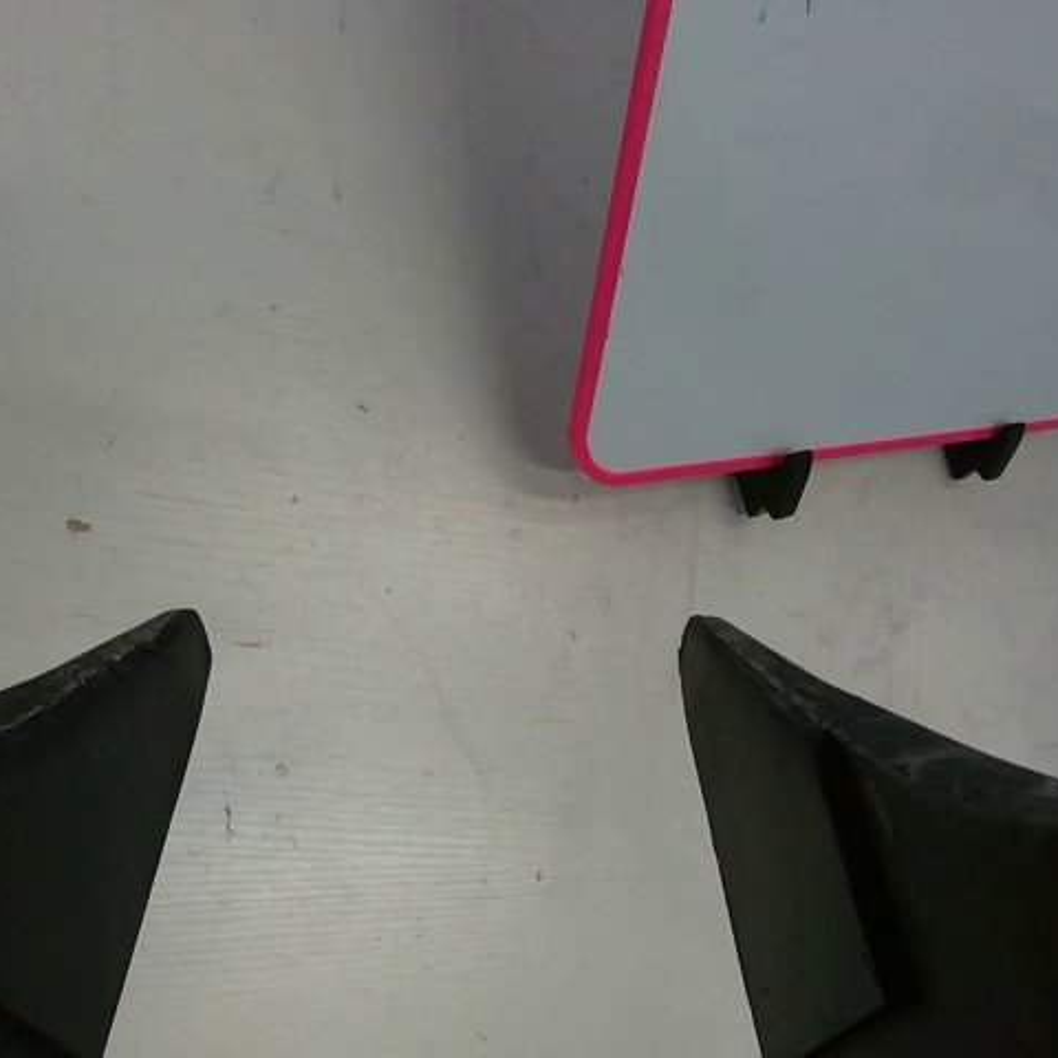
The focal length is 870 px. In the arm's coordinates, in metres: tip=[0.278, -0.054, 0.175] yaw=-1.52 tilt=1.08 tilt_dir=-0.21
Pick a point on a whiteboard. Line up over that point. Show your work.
Whiteboard: pixel (900, 221)
Going straight down, the gripper lands at: (249, 644)
Gap right in the image ≈ 0.216 m
Gap up in the image ≈ 0.160 m
Image right, in the arm's axes = (cos(yaw), sin(yaw)) = (cos(-1.52), sin(-1.52)) = (0.051, -0.999)
Image up, in the arm's axes = (-sin(yaw), cos(yaw)) = (0.999, 0.051)
Move = gap right × image right + gap up × image up = 0.216 × (0.051, -0.999) + 0.160 × (0.999, 0.051) = (0.171, -0.208) m
New position = tip + move = (0.278, -0.054) + (0.171, -0.208) = (0.449, -0.262) m
Length of the move = √(0.171² + (-0.208)²) = 0.269 m
Lined up already (within 0.02 m)? 0.269 ≥ 0.02, so no
